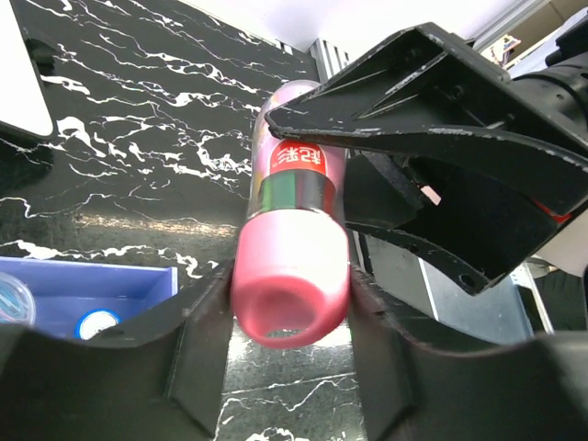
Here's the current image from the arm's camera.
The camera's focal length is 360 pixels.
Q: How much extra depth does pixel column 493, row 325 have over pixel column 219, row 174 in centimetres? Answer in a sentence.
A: Along the optical axis, pixel column 493, row 325 is offset behind pixel column 219, row 174 by 23.3cm.
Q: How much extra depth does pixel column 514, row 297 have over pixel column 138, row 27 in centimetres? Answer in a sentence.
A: Along the optical axis, pixel column 514, row 297 is offset behind pixel column 138, row 27 by 31.6cm.
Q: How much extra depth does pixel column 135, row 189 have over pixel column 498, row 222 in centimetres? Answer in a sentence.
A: Along the optical axis, pixel column 135, row 189 is offset behind pixel column 498, row 222 by 19.1cm.
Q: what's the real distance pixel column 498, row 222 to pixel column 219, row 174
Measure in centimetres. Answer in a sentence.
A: As the crow flies, pixel column 498, row 222 to pixel column 219, row 174 is 32.5cm.
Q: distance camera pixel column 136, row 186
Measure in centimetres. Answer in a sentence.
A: In this image, the depth of pixel column 136, row 186 is roughly 35.8cm.
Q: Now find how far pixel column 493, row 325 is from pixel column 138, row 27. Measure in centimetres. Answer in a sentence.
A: Taking depth into account, pixel column 138, row 27 and pixel column 493, row 325 are 74.3cm apart.
